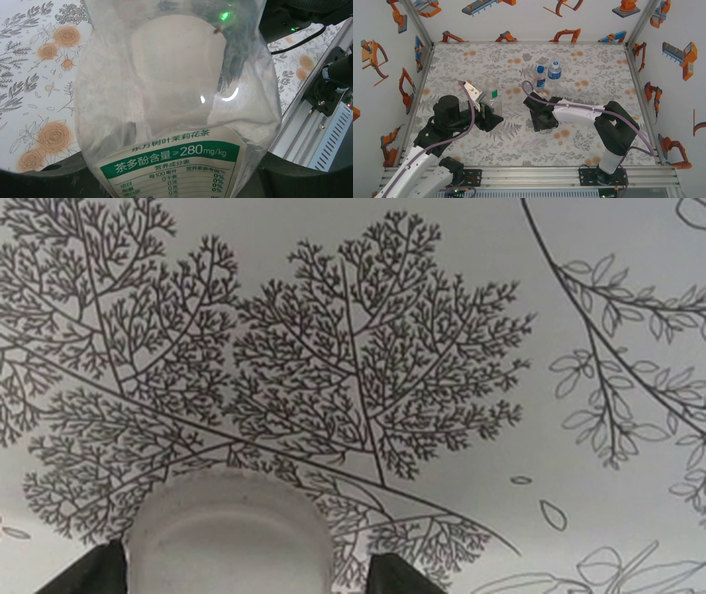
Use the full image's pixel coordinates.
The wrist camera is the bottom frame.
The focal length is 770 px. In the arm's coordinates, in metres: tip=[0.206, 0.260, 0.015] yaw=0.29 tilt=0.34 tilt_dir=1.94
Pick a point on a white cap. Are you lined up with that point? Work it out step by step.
White cap: at (226, 565)
Spot straight below the gripper: (246, 565)
Error right in the image ≈ -0.003 m
Error up in the image ≈ 0.007 m
Image right, in the arm's axes = (cos(yaw), sin(yaw)) = (cos(0.29), sin(0.29)) = (0.958, 0.286)
Image up, in the arm's axes = (-sin(yaw), cos(yaw)) = (-0.286, 0.958)
Move = error right × image right + error up × image up = -0.003 × (0.958, 0.286) + 0.007 × (-0.286, 0.958) = (-0.005, 0.006) m
New position = tip + move = (0.206, 0.260) + (-0.005, 0.006) = (0.201, 0.266) m
Distance to move = √((-0.005)² + 0.006²) = 0.008 m
Lined up (within 0.02 m)? 0.008 < 0.02, so yes
